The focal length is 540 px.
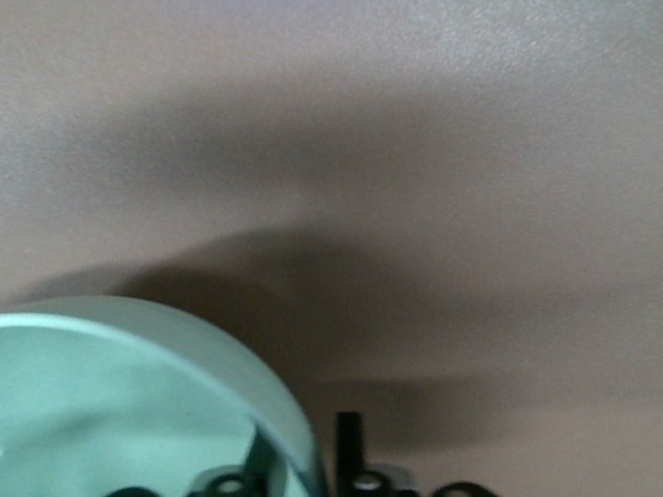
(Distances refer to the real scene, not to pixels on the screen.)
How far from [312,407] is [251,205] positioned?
7.3 centimetres

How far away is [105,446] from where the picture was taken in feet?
0.582

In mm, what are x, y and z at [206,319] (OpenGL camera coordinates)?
(-41, -23, -179)

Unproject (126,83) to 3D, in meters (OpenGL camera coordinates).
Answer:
(-0.059, 0.048, -0.156)

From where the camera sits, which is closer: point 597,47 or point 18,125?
point 597,47

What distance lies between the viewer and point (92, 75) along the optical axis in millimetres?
156

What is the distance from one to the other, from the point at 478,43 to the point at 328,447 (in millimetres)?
139

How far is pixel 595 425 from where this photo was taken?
0.171 m

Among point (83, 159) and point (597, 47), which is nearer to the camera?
point (597, 47)

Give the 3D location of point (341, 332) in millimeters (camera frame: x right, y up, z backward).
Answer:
(3, -27, -174)

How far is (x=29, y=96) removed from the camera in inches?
6.31

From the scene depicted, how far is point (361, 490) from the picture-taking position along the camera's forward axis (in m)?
0.115

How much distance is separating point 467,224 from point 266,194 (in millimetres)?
60

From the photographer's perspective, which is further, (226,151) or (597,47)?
(226,151)

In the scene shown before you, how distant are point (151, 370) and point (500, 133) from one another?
0.419 ft

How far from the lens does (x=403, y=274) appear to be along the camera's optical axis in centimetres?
16.5

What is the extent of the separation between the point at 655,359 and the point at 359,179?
10.8 cm

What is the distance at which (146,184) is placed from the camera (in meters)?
0.164

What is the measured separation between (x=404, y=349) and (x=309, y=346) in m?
0.031

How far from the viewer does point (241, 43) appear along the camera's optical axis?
5.87 inches

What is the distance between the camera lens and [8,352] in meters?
0.156
